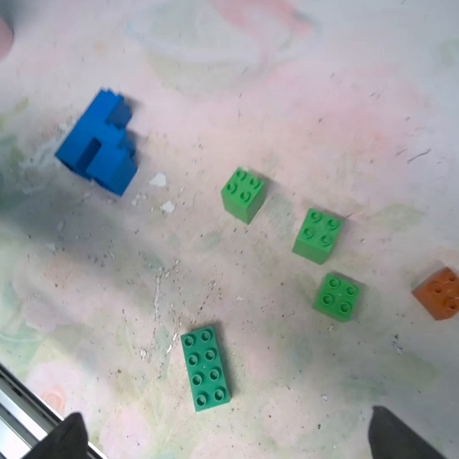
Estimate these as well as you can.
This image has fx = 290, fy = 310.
nearer to end effector the orange square brick vs the green square at [243, 191]: green square
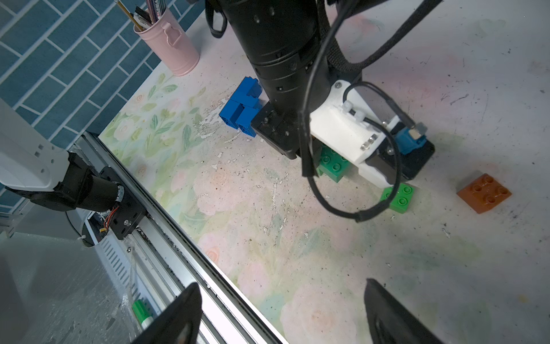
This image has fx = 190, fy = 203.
nearer to end effector the orange brick at [484, 194] vs the square green brick at [400, 203]: square green brick
